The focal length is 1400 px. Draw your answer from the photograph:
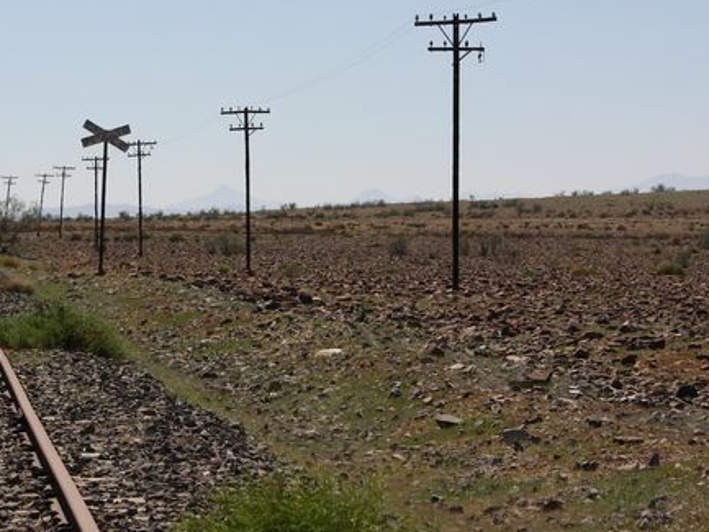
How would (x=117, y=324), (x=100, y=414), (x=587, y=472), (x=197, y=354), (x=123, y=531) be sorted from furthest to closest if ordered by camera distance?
(x=117, y=324) > (x=197, y=354) > (x=100, y=414) > (x=587, y=472) > (x=123, y=531)

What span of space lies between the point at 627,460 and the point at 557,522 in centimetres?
196

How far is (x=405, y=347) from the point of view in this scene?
22295 millimetres

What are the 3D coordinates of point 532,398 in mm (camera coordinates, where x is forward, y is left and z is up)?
(17206, -2169, -1615)

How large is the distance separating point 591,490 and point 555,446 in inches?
76.1

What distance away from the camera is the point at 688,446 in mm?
14178

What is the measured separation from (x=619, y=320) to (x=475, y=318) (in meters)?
2.81

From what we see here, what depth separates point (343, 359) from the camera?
860 inches

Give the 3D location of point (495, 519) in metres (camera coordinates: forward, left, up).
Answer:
(12.27, -1.22, -2.20)

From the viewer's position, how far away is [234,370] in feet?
74.8

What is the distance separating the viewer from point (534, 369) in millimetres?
19740

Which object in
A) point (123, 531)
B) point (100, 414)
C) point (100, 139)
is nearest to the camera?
point (123, 531)

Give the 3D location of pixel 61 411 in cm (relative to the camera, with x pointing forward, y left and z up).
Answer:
(1684, 355, -177)

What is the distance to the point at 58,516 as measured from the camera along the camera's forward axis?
1055 centimetres

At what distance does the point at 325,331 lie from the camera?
83.2 feet

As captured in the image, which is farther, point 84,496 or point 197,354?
point 197,354

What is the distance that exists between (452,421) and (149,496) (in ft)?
17.5

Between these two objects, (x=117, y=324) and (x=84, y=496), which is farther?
(x=117, y=324)

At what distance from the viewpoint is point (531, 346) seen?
75.2ft

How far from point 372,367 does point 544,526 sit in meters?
8.75

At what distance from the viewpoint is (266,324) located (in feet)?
90.7

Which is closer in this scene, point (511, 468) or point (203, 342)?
point (511, 468)

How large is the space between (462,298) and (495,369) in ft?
47.7
